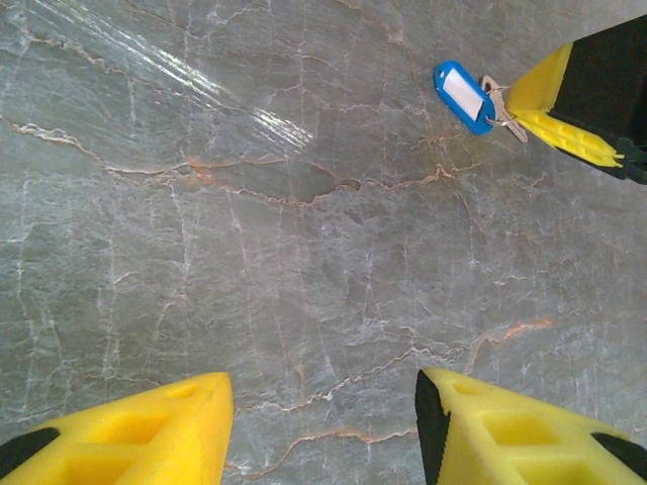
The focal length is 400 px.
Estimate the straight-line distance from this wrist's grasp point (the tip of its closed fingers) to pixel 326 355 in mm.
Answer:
64

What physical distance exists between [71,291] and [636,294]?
0.411 metres

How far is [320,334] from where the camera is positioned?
15.6 cm

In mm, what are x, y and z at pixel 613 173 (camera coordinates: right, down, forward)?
(153, -37, 205)

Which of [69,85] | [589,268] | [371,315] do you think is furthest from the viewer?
[589,268]

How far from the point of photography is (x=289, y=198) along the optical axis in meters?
0.152

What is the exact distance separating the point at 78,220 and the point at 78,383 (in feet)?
0.150

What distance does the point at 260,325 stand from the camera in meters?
0.142

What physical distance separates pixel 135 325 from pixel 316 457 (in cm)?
8.5

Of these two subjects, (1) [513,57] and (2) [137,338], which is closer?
(2) [137,338]

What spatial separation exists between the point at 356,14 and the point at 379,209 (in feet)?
0.290

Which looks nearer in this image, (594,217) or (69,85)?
(69,85)

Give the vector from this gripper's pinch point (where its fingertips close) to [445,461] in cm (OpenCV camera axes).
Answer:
(2.2, 0.5, -2.2)

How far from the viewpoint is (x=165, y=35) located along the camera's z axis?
13.0cm

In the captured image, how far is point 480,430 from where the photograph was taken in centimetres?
6.4

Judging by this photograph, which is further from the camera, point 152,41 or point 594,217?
point 594,217

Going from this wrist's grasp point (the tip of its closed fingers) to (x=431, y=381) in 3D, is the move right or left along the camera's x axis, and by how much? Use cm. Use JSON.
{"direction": "right", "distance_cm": 2.2}

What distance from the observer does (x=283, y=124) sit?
0.153 metres

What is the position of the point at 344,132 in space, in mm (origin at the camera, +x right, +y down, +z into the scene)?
(11, -47, 169)

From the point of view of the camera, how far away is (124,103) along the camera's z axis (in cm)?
12.1

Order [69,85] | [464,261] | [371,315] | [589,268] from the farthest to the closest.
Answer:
[589,268] > [464,261] > [371,315] > [69,85]

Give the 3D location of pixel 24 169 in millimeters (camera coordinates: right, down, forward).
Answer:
(-79, -20, 106)

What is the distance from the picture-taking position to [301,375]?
15.0 cm

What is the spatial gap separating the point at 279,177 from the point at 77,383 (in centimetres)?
9.2

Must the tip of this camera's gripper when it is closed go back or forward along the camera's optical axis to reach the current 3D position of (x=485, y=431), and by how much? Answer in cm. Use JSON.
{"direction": "back", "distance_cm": 2.9}

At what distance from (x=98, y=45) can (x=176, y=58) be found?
0.023 metres

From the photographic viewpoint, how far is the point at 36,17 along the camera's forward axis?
4.34 inches
